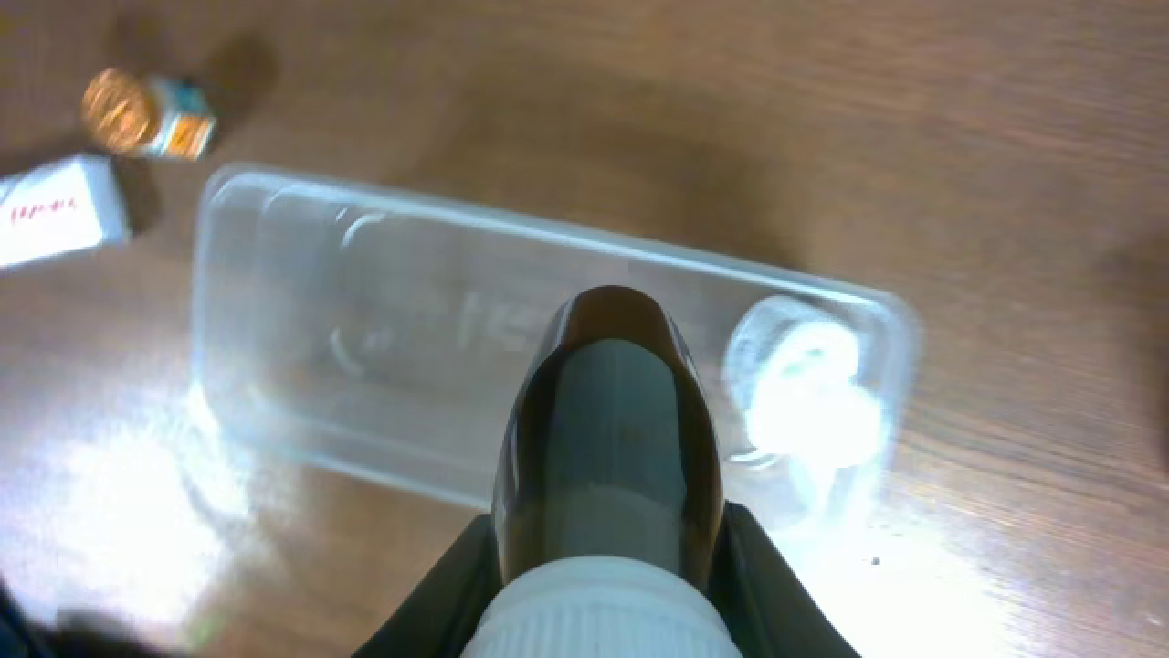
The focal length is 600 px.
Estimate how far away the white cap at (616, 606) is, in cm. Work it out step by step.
Real size ~ 2.5 cm
Edge pixels: (488, 606), (713, 606)
Size in the image = 713 - 488 = 225 px
Distance = focal length * real size / size in the image = 600 * 2.5 / 225 = 6.7 cm
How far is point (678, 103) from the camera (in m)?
0.33
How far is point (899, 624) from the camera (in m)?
0.36
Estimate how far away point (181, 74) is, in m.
0.37
